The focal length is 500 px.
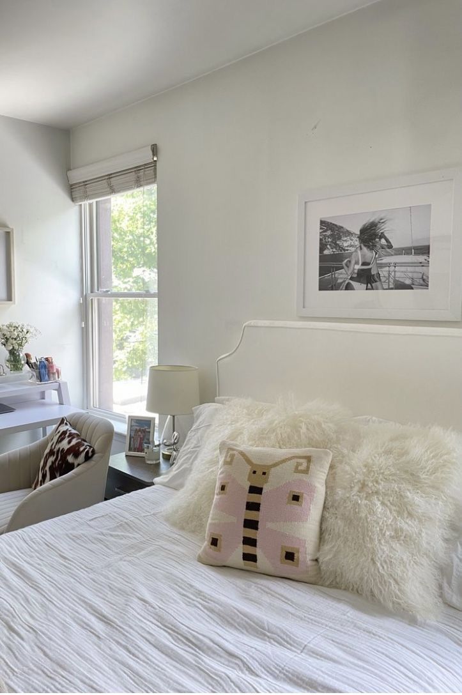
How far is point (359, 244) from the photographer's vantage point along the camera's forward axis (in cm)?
207

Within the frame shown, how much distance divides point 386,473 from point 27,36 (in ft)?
7.70

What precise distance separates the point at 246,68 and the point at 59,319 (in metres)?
2.06

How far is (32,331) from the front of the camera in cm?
341

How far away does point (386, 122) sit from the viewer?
198cm

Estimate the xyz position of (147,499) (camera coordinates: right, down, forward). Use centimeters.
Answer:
(-34, 62, 205)

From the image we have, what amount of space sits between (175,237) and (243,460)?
161cm

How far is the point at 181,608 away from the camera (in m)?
1.34

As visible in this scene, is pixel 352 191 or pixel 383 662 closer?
pixel 383 662

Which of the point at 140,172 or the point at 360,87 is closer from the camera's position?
the point at 360,87

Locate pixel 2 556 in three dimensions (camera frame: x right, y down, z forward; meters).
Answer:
(-0.73, 0.67, 1.60)

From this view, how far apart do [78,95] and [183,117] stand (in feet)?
2.19

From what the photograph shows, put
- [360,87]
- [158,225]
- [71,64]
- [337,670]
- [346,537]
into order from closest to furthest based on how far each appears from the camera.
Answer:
[337,670] → [346,537] → [360,87] → [71,64] → [158,225]

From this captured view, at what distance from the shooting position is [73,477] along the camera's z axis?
223 cm

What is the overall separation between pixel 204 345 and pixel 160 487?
839 mm

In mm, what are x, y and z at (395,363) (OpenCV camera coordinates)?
(636, 61, 1946)

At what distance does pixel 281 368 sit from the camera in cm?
232

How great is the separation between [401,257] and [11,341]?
7.82 ft

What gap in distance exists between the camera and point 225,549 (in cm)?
154

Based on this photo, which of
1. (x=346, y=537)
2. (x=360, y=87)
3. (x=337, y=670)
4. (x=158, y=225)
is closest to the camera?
(x=337, y=670)

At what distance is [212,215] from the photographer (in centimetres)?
266

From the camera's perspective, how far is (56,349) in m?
3.55

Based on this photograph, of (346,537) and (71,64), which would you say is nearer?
(346,537)
